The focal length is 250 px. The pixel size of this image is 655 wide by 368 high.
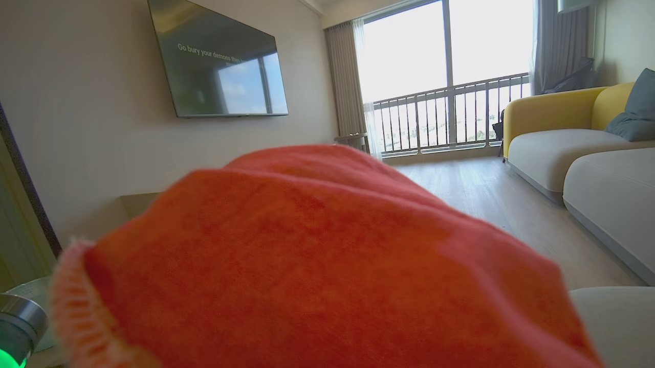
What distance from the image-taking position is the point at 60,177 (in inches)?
41.24

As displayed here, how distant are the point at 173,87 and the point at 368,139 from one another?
2388 mm

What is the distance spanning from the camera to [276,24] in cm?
249.9

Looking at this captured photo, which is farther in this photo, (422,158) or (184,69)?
(422,158)

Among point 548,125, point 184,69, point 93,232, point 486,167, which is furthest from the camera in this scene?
point 486,167

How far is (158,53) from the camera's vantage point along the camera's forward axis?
145.5cm

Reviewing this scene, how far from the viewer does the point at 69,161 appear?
1.079 metres

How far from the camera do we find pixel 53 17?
3.357 ft

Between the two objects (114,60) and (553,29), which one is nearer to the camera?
(114,60)

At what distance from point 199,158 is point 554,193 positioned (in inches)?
83.70

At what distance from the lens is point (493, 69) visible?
9.227ft

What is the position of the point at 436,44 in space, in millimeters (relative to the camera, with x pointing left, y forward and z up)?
(-1300, 2976, 1652)

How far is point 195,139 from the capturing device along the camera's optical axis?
164.9cm

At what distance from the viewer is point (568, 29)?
2322 mm

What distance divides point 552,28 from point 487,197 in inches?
82.03

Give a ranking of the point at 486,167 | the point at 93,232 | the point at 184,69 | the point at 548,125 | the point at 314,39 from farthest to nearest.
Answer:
the point at 314,39
the point at 486,167
the point at 548,125
the point at 184,69
the point at 93,232

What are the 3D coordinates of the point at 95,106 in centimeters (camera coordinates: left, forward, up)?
(110.7, 117.4, 37.2)

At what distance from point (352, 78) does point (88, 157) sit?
289.1 centimetres

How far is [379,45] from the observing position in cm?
324.4

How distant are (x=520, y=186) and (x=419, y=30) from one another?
2.222 m

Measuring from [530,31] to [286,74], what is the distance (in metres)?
2.577

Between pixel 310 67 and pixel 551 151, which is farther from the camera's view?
pixel 310 67

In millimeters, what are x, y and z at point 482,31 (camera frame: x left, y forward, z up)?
(-1730, 2754, 1690)
